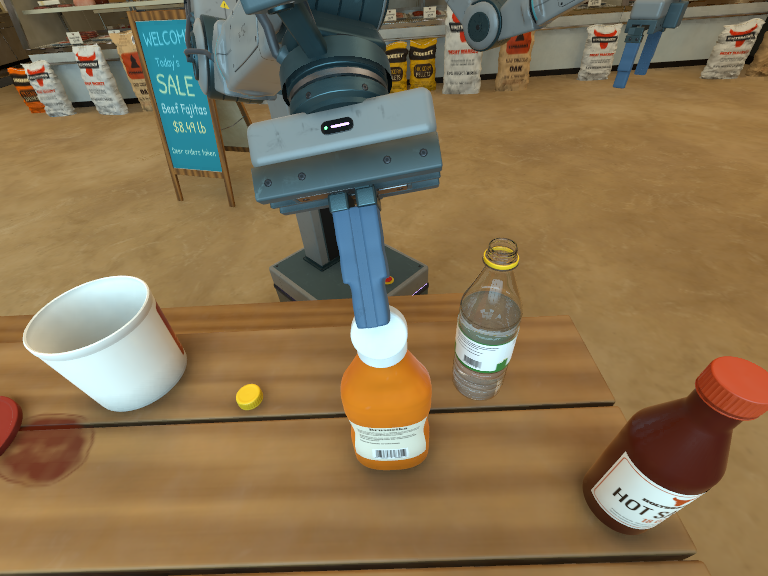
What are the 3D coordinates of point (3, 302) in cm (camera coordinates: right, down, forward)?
(-193.5, 7.4, 182.9)

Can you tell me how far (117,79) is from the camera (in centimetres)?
438.3

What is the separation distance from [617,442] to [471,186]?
234.8 cm

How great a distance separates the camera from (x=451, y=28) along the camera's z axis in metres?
3.782

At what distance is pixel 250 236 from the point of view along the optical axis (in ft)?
7.069

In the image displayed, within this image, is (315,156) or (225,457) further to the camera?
(225,457)

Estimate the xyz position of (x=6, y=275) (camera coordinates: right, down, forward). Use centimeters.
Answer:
(-210.2, -7.0, 200.2)

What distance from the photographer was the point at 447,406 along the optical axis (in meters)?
0.441

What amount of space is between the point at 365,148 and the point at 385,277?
0.247 feet

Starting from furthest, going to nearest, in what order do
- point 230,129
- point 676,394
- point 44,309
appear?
1. point 230,129
2. point 676,394
3. point 44,309

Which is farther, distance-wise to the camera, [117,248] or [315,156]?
[117,248]

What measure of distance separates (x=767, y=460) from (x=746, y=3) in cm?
547.9

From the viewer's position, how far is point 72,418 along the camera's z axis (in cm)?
45.8

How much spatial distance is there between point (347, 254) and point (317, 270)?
126.3cm

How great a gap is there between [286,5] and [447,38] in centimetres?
454.6

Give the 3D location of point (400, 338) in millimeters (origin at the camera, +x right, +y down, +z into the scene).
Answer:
(11, 35, 246)

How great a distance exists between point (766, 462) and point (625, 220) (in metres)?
1.356

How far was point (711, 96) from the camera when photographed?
11.713 ft

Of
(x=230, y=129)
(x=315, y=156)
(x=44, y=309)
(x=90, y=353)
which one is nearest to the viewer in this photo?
(x=315, y=156)

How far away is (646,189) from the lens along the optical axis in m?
2.297

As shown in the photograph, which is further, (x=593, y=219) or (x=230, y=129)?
(x=230, y=129)

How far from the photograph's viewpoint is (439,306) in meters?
0.987

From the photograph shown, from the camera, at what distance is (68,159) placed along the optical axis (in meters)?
3.298
